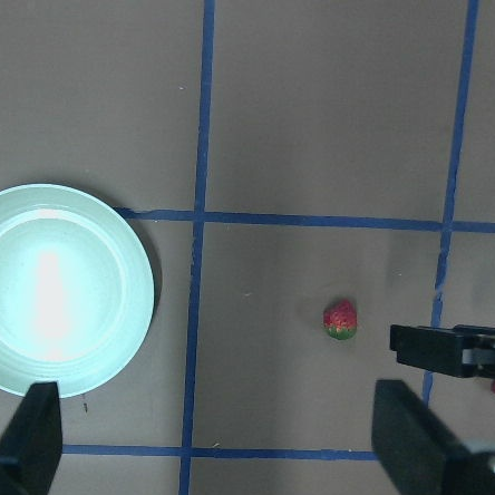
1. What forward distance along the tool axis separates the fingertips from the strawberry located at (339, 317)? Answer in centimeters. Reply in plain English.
Approximately 32 cm.
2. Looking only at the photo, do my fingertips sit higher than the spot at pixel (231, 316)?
No.
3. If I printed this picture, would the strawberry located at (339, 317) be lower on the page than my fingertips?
No.
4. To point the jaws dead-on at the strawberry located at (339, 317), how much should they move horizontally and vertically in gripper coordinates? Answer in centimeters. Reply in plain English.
The gripper should go 13 cm right and 8 cm down.
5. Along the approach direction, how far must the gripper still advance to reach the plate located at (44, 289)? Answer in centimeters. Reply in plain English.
32 cm or so.
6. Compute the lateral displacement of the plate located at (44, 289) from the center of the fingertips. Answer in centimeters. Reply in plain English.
Probably 14 cm left.
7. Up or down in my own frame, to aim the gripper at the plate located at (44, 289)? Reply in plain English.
For pointing at the plate located at (44, 289), the required vertical shift in the gripper frame is down.
